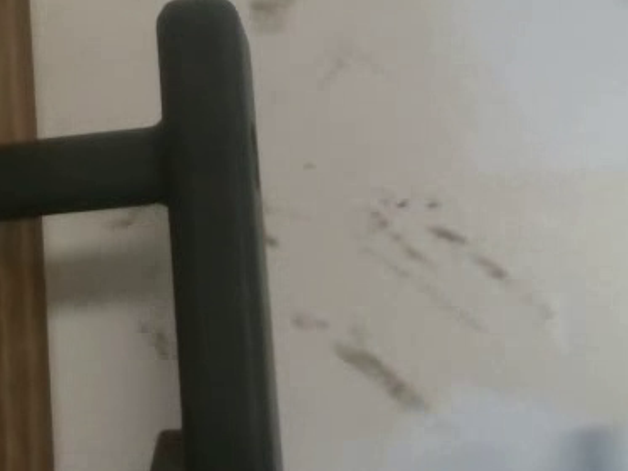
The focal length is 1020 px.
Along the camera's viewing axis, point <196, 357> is 5.9 in out.
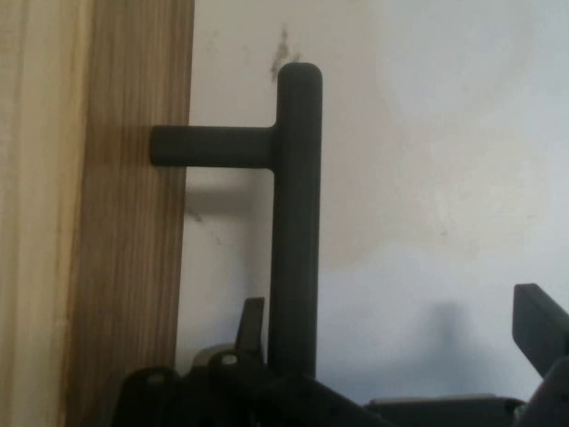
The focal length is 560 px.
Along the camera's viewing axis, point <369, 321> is 9.4 in out.
